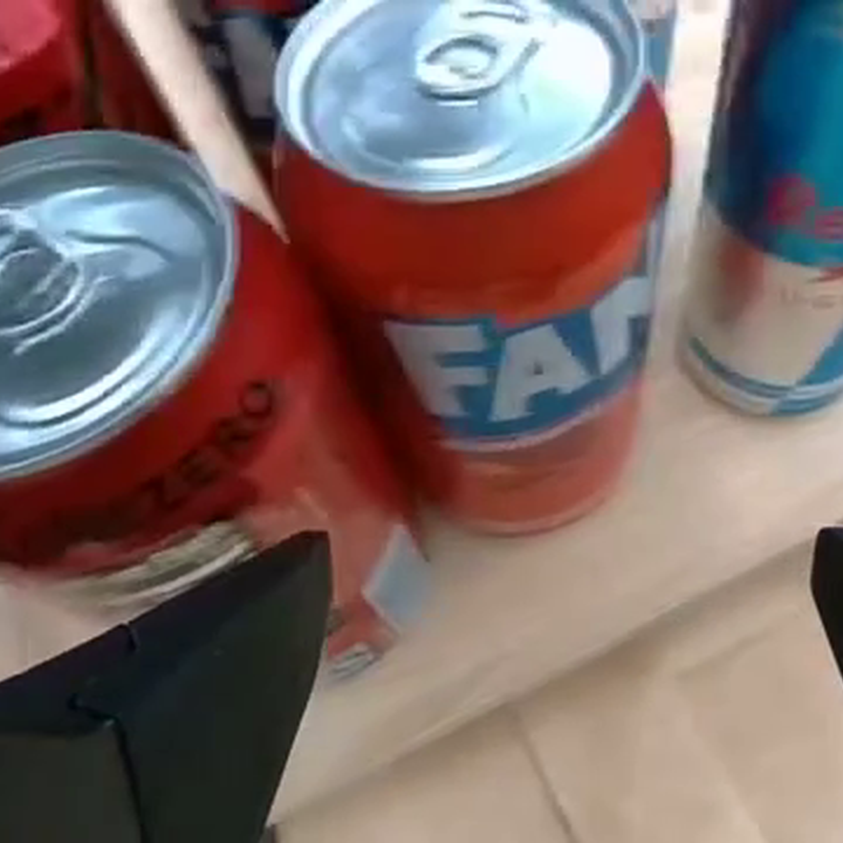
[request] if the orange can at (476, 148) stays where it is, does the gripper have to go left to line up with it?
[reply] Yes.
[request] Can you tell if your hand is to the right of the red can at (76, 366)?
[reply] Yes.
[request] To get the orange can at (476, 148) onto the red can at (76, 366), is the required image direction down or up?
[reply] Down.
